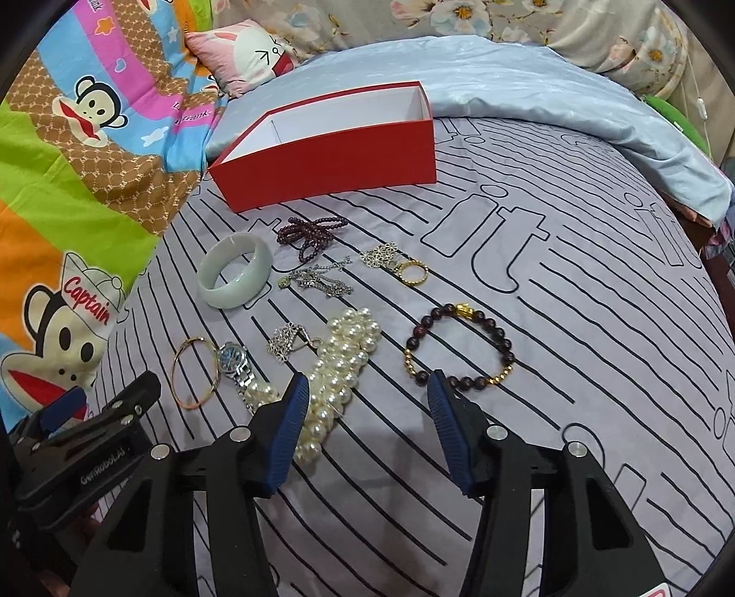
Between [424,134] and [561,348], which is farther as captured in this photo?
[424,134]

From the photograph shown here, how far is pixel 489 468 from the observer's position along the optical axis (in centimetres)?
6.2

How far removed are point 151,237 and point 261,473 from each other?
47.7 centimetres

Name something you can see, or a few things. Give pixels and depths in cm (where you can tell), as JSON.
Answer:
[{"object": "bead bracelet", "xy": [459, 349]}, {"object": "striped bed", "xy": [574, 298], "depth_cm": 15.5}, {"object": "empty red box", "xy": [330, 156], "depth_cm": 22.7}]

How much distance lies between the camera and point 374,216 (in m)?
0.231

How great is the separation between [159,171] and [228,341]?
0.424 m

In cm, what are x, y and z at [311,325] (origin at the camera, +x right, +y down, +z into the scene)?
(-3.8, 1.1, 18.7)

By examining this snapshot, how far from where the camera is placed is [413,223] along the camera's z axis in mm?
218

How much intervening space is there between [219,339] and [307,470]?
0.396 ft

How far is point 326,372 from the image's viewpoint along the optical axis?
15.0cm

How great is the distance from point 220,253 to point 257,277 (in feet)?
0.202

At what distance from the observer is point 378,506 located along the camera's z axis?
0.390 feet

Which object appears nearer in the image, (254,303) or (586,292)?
(586,292)

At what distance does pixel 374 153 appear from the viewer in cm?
22.2

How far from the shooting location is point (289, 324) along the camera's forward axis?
7.42 inches

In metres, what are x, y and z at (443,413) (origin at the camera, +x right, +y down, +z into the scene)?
(0.026, 0.036, 0.092)

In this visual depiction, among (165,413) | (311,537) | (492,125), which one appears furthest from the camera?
(492,125)

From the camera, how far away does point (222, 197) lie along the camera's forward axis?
1.040 feet
